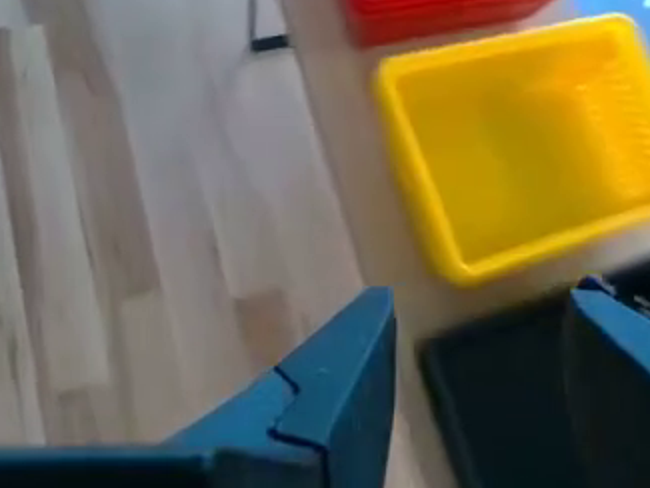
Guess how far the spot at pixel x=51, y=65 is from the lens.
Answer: Around 52.1 cm
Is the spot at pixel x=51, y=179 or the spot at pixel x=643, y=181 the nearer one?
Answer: The spot at pixel x=643, y=181
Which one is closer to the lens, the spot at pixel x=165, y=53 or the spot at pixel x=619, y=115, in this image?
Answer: The spot at pixel x=619, y=115
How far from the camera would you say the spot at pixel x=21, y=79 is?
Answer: Around 51.5 cm
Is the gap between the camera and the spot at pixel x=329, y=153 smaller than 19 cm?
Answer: No
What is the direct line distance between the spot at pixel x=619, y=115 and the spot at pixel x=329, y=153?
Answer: Around 17.1 cm
